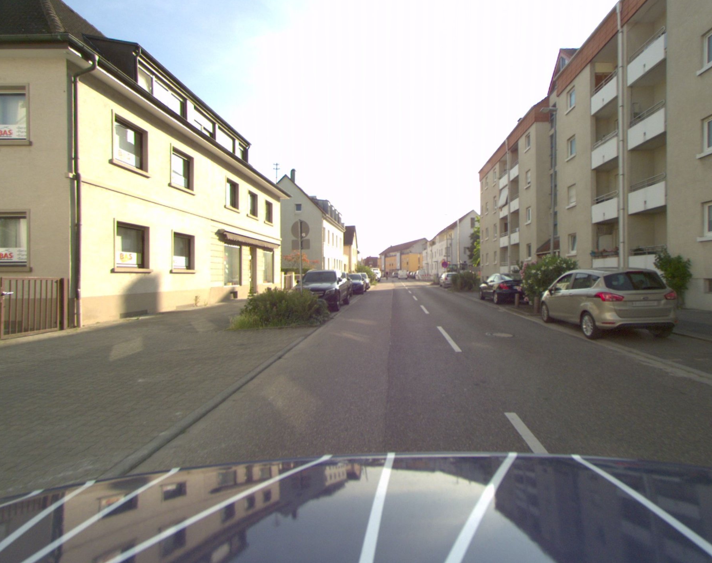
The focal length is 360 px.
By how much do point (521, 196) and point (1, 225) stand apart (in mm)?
28505

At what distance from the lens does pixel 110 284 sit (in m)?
11.2

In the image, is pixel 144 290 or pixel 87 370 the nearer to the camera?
pixel 87 370

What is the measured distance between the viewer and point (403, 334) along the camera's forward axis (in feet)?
31.3

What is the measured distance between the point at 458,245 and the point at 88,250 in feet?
209

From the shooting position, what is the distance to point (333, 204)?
45907 mm

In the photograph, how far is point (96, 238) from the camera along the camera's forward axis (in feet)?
35.2

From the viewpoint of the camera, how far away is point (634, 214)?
45.8ft

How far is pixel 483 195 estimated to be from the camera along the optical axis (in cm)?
3921

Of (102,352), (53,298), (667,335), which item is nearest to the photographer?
(667,335)

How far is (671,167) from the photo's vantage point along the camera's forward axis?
468 inches

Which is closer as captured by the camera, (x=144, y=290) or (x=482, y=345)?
(x=482, y=345)

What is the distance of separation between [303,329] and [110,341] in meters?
4.37

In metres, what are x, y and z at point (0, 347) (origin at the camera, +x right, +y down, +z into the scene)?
(-7.50, 1.40, 8.57)

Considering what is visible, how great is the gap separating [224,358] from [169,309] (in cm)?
775

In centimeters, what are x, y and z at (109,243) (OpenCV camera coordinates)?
(-697, -109, 1111)

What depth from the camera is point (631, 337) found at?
6.64 metres

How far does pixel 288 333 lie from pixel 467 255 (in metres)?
62.9

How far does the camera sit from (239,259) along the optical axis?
787 inches

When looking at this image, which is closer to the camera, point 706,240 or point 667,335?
point 667,335

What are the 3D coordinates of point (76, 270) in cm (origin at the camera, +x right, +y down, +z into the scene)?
(-706, -30, 1001)

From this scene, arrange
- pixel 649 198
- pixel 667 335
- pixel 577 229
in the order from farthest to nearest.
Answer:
1. pixel 577 229
2. pixel 649 198
3. pixel 667 335

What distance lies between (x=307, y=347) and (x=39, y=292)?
6828mm
